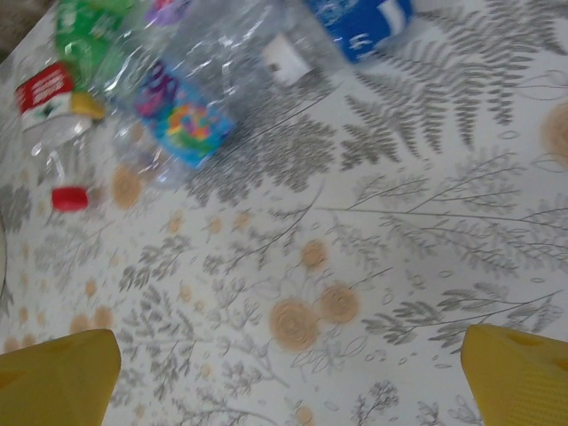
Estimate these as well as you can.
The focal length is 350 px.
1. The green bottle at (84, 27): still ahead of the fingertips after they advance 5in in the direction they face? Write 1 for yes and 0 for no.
1
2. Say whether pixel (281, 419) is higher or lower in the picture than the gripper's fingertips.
lower
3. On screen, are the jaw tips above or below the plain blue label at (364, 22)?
below
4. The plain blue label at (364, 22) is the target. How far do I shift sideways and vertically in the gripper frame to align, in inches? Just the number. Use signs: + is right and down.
1.7, -3.4
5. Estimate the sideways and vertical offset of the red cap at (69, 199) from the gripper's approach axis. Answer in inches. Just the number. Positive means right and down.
-8.4, 2.3
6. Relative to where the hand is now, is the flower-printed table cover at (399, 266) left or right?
right
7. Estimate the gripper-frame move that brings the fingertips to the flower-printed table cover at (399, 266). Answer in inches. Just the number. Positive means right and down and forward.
2.9, 2.2, 4.7
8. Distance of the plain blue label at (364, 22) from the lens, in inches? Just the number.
7.6
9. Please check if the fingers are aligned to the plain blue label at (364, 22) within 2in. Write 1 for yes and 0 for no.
0
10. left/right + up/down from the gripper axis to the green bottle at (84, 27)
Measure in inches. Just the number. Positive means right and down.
-7.1, -3.6
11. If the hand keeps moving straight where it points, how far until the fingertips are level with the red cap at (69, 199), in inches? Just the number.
9.6
